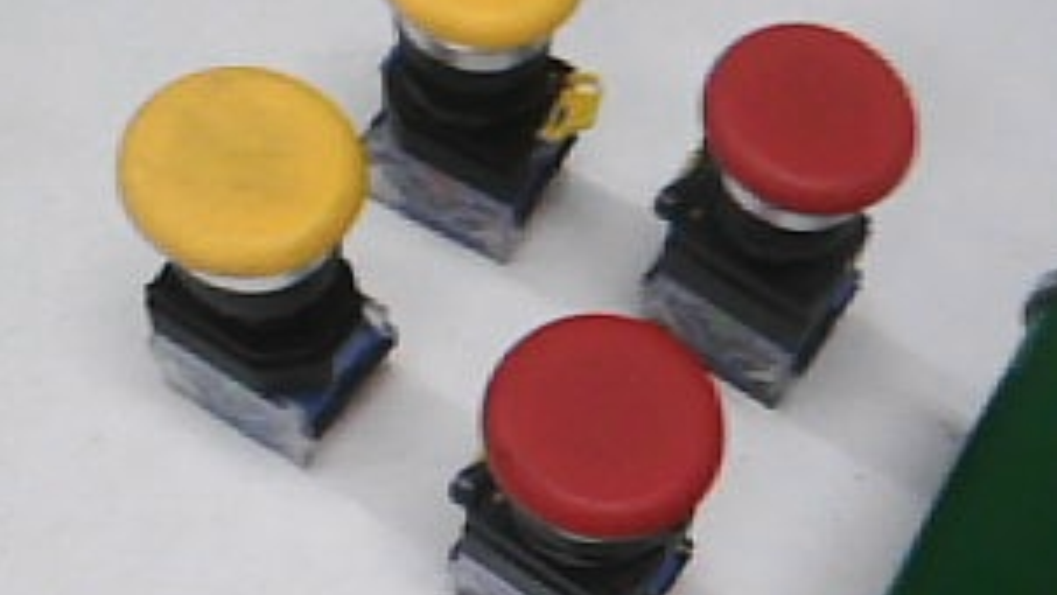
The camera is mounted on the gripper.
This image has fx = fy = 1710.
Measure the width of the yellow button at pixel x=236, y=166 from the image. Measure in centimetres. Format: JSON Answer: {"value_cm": 3.7}
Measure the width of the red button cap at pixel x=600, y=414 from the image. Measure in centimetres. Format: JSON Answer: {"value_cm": 3.6}
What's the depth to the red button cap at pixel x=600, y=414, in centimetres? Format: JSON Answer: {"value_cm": 26.2}
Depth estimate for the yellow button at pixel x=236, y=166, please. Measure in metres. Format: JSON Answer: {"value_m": 0.268}
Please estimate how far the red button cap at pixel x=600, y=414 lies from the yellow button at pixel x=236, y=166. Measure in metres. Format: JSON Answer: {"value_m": 0.069}
